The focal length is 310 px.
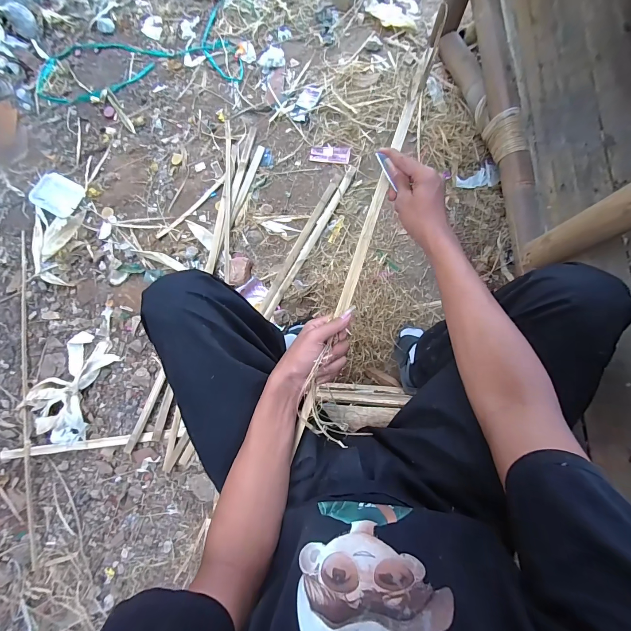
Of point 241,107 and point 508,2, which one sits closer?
point 508,2

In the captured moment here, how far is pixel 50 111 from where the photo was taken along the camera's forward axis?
106.5cm

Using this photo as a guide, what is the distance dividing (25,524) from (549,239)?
4.874ft

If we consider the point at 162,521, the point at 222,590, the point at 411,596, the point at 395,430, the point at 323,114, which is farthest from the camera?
the point at 323,114

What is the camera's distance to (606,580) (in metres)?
0.18

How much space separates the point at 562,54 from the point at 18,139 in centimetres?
157.3

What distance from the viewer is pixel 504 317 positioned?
344 mm

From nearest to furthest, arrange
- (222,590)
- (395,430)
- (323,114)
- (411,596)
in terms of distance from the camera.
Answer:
(411,596)
(222,590)
(395,430)
(323,114)

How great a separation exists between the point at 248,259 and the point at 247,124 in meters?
0.45

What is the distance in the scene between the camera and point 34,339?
96.4 centimetres

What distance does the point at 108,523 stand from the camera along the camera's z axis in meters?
0.87

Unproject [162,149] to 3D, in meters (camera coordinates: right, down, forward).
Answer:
(-0.502, -0.543, 1.026)

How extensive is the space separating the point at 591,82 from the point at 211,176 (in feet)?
3.20

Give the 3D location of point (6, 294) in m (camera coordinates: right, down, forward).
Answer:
(-0.983, -0.068, 0.994)

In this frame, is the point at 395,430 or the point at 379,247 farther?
the point at 379,247

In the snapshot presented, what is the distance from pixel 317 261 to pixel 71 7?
128.0 cm

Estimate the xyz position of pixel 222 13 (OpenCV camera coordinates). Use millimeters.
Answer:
(-314, -1019, 1053)

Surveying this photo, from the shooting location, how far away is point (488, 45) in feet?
2.31

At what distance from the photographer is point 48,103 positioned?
42.03 inches

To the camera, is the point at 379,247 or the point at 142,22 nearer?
the point at 379,247

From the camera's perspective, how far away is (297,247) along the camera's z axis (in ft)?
3.06

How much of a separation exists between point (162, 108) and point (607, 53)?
1.19 metres

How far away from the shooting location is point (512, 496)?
0.25 m
